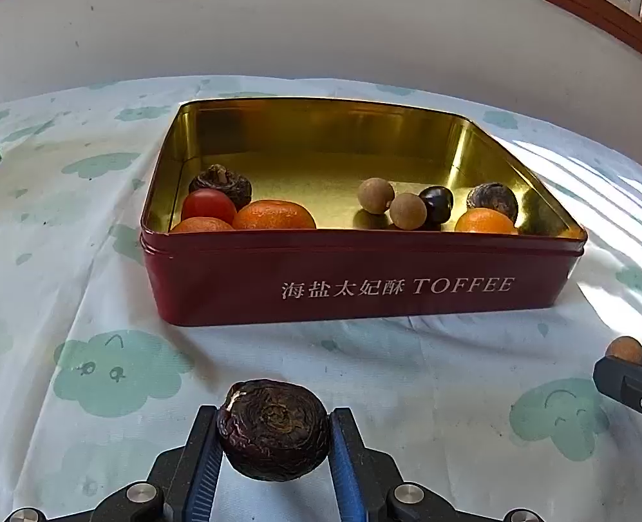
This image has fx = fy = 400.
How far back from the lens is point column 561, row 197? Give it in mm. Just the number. 345
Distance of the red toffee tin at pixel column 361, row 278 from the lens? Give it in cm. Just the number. 17.3
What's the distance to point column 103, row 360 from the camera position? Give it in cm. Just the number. 15.2
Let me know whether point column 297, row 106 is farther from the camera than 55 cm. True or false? False
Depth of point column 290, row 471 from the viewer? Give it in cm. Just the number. 9.6
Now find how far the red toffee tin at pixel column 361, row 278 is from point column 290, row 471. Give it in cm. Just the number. 9.5
